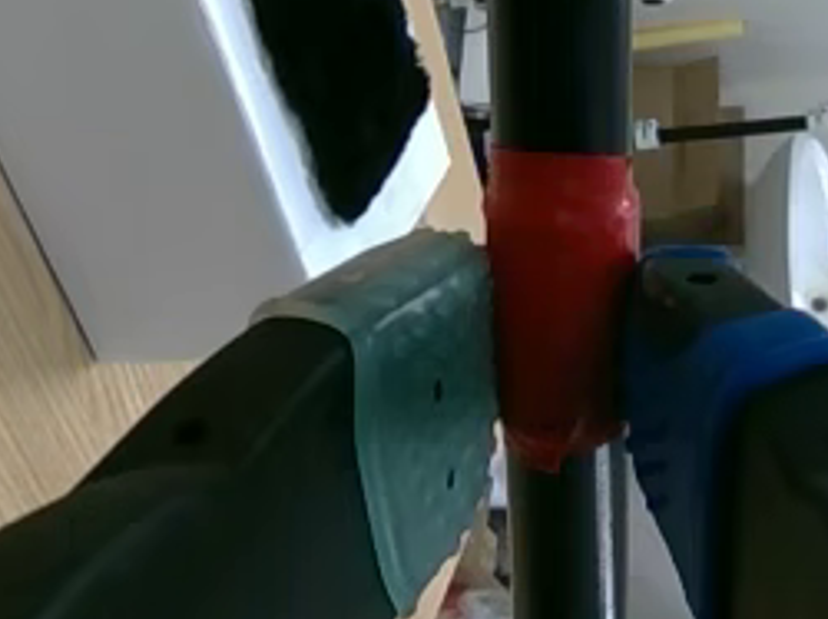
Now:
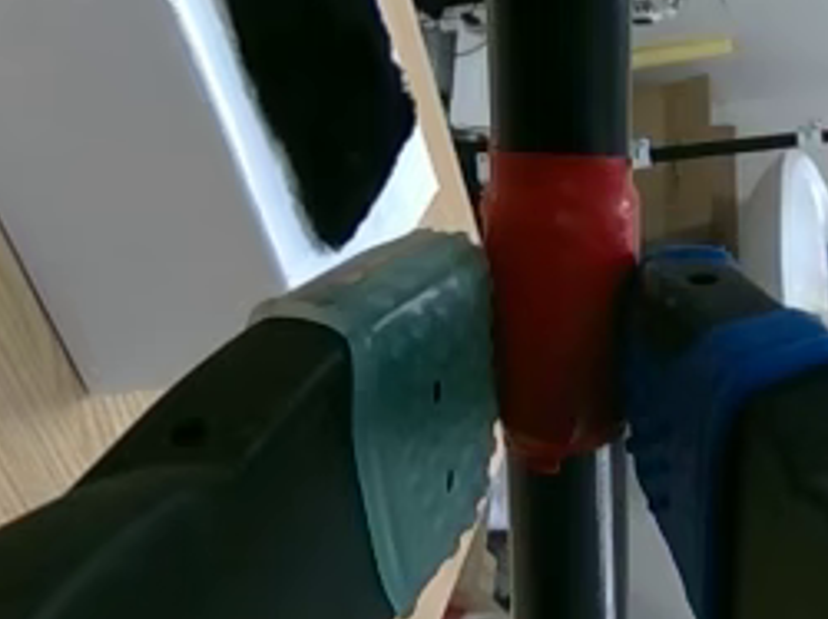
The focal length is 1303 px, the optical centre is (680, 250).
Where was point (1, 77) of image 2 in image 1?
[16, 43]
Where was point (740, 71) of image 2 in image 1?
[750, 52]
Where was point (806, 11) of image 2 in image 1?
out of view
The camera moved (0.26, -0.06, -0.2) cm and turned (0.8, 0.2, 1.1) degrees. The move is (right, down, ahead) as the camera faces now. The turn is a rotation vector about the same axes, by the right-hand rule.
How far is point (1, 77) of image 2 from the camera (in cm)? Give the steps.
Match in image 1: (16, 43)
Lens distortion: too large to triangulate
Depth by eye ~ 31.8 cm
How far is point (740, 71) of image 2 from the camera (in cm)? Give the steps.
Match in image 1: (750, 52)
Lens distortion: small
Without the rotation = (750, 52) rotated by (-0.8, -0.2, -1.1) degrees = (742, 69)
Shift in x = 742 - 740 = 2 px, too small to triangulate
Depth by eye ~ 273.6 cm
